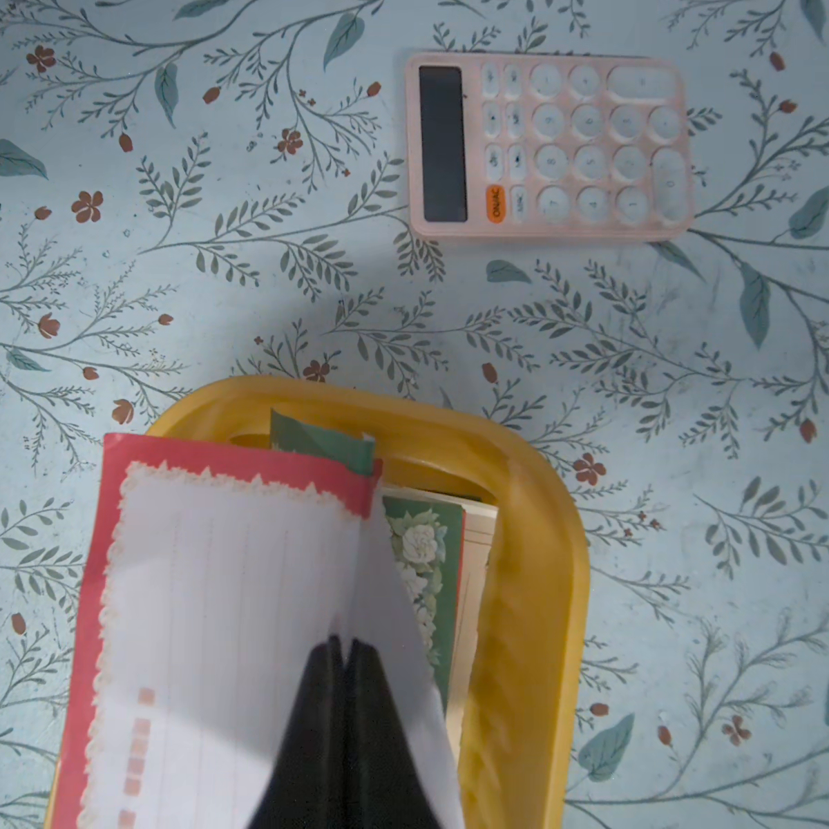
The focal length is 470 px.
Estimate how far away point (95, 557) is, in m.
0.112
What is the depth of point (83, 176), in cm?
24.2
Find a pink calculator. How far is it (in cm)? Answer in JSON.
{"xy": [546, 142], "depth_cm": 22.8}
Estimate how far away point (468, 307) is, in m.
0.236
